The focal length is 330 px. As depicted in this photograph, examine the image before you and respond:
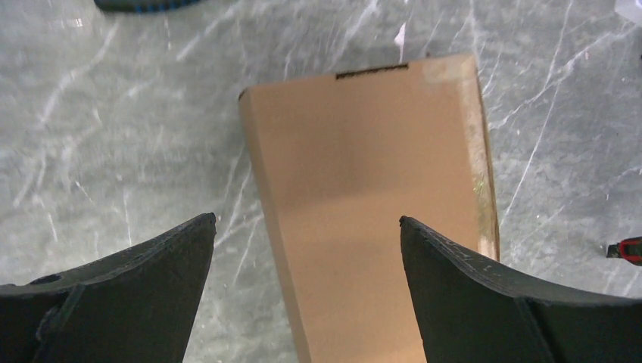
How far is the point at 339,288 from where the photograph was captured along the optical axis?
239mm

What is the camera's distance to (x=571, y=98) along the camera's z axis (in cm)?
39.0

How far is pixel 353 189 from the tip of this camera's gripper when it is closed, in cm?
9.1

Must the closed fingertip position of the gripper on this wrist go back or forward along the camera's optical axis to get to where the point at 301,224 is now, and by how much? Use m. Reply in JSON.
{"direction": "forward", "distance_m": 0.077}

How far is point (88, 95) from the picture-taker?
0.228 meters

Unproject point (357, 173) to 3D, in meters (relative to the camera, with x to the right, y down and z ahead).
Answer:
(0.027, -0.007, 0.235)

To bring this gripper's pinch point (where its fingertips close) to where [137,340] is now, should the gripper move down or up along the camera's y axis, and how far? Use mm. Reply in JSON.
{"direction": "down", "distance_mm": 24}

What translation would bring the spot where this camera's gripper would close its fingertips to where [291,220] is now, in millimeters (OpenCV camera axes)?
(-14, 8, 74)

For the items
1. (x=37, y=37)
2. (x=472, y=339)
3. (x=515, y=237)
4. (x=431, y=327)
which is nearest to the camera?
(x=472, y=339)

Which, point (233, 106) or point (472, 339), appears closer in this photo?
point (472, 339)

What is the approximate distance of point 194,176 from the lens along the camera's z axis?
0.257m

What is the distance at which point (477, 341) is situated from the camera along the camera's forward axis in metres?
0.076

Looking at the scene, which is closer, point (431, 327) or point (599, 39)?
point (431, 327)

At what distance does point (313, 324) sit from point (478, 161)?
0.604 ft

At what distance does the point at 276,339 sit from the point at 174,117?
210mm

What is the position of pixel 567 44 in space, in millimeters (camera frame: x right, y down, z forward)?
(290, -163, 379)

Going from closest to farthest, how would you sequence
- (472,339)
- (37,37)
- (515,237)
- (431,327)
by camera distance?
(472,339)
(431,327)
(37,37)
(515,237)

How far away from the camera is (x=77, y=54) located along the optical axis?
0.224 metres

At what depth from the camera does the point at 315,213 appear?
22.8 centimetres

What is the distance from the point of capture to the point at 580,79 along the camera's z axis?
1.285 ft

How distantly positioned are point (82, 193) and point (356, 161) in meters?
0.198

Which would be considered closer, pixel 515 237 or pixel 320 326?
pixel 320 326

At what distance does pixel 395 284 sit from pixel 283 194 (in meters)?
0.115

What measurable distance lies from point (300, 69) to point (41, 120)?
19.1 centimetres

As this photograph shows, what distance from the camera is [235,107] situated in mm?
262

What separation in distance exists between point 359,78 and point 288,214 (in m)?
0.107

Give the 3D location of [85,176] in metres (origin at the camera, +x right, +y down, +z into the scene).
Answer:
(-0.169, -0.005, 0.233)
